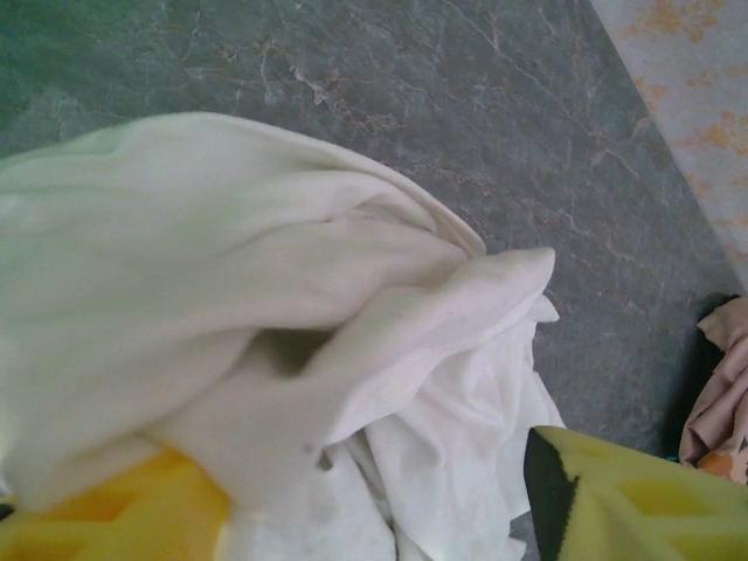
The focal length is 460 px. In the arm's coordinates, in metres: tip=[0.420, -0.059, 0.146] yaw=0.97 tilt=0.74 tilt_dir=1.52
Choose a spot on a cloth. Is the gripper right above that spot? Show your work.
Cloth: pixel (231, 292)
Going straight down, the gripper lands at: (238, 371)
Offset right in the picture: about 0.002 m
Offset up in the picture: about 0.026 m
Picture right, in the arm's axes = (cos(yaw), sin(yaw)) = (cos(0.97), sin(0.97)) = (0.565, 0.825)
Picture up, in the arm's axes = (-sin(yaw), cos(yaw)) = (-0.825, 0.565)
Move = offset right * picture right + offset up * picture up = 0.002 * (0.565, 0.825) + 0.026 * (-0.825, 0.565) = (-0.020, 0.016) m
Goal = tip + move = (0.420, -0.059) + (-0.020, 0.016) = (0.400, -0.043) m
Length of the move = sqrt((-0.020)^2 + 0.016^2) = 0.026 m
Lined up (within 0.02 m)? 0.026 >= 0.02, so no
